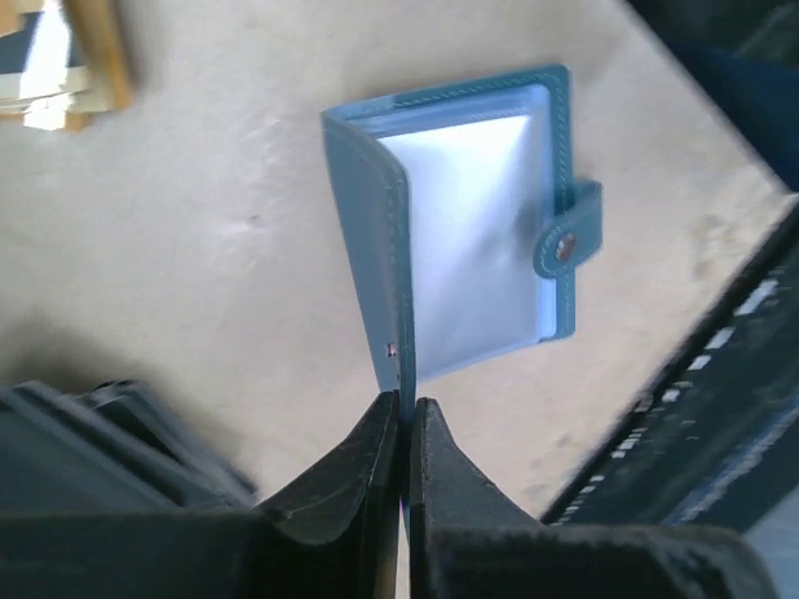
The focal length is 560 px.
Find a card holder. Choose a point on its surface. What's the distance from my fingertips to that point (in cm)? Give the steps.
Where the fingertips would meet: pixel (409, 407), depth: about 14.8 cm
Card holder: pixel (469, 214), depth: about 17.6 cm
Forward = object depth - fingertip depth = 17.6 - 14.8 = 2.8 cm
Right of the fingertips: about 1.8 cm
Down from the fingertips: about -5.6 cm
Distance = sqrt(forward^2 + right^2 + down^2) = sqrt(2.8^2 + 1.8^2 + (-5.6)^2) = 6.5 cm
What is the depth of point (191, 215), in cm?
19.0
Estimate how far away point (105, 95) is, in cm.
15.5
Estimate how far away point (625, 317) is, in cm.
23.6
